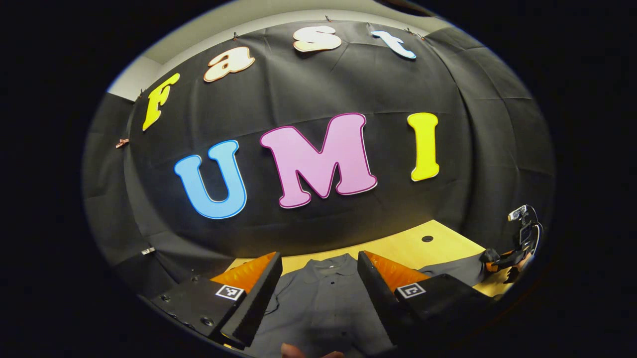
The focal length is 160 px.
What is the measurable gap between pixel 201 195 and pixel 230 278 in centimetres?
59.7

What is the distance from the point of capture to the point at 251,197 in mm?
546

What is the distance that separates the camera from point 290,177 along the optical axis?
0.53m

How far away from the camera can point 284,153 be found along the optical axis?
0.51m

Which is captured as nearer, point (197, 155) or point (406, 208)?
point (197, 155)

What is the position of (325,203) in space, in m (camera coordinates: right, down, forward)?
(0.029, 0.084, 0.567)

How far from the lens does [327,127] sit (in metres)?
0.49

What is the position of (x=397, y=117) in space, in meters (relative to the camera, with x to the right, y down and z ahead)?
(0.294, -0.274, 0.489)

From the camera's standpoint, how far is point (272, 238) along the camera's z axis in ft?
2.04

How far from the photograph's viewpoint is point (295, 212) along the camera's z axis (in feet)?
1.88

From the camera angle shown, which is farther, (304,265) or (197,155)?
(304,265)

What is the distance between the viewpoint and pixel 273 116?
0.48 metres

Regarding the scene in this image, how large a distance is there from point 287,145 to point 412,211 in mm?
598

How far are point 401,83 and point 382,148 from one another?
343 mm

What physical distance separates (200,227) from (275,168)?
49.9cm

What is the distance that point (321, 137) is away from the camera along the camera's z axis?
498mm

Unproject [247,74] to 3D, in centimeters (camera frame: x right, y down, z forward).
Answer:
(-27.1, -47.5, 43.7)

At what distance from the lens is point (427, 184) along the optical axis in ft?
1.85

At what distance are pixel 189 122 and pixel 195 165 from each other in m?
0.21

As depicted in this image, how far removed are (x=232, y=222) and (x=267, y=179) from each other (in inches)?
10.61
